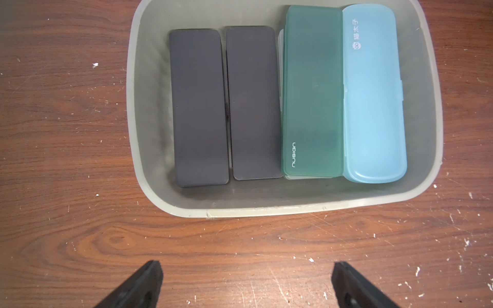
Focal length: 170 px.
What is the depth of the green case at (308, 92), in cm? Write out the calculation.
Actual size ≈ 7.6 cm
Edges: (282, 92), (343, 92)
Size in pixels = 343 - 282 = 61 px
Depth = focal length * actual size / size in pixels = 170 * 7.6 / 61 = 21.2 cm
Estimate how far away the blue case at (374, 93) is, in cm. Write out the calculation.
Actual size ≈ 7.9 cm
Edges: (344, 93), (403, 93)
Size in pixels = 403 - 344 = 59 px
Depth = focal length * actual size / size in pixels = 170 * 7.9 / 59 = 22.8 cm
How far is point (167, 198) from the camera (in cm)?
19.4
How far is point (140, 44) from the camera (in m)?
0.197
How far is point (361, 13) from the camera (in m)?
0.225
